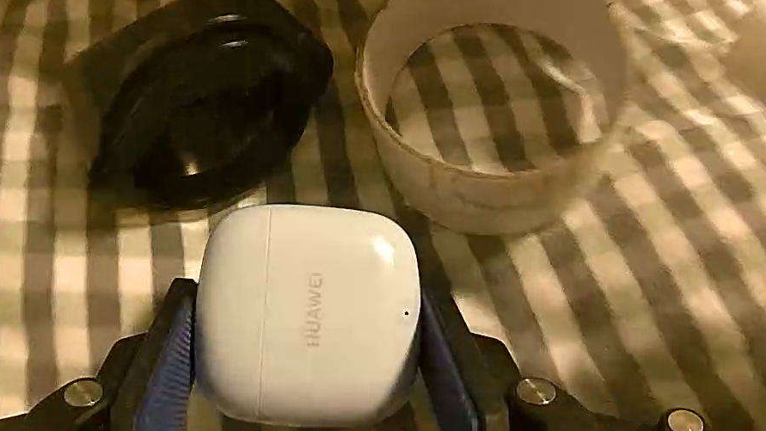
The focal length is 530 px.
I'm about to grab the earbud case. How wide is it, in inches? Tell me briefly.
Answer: Around 1.7 inches across.
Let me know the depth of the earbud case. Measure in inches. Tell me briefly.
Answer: Depth: 3.9 inches.
